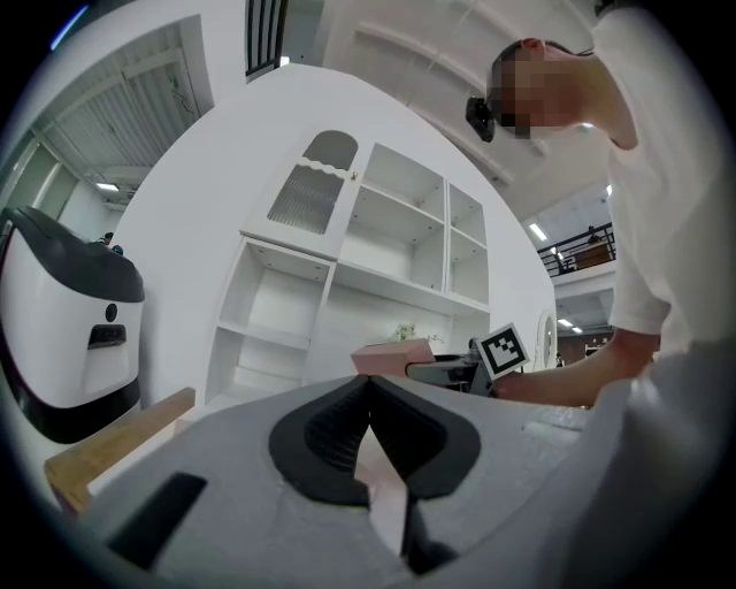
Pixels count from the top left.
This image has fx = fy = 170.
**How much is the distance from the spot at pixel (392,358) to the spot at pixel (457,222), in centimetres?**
roughly 107.4 cm

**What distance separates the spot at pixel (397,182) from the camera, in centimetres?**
87.7 cm from the camera.

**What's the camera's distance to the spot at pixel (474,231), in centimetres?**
Roughly 87.7 cm.

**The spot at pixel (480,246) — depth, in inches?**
Around 29.9 in.

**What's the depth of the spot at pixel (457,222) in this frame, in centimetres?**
Depth: 103.6 cm.

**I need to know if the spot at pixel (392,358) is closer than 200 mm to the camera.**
no

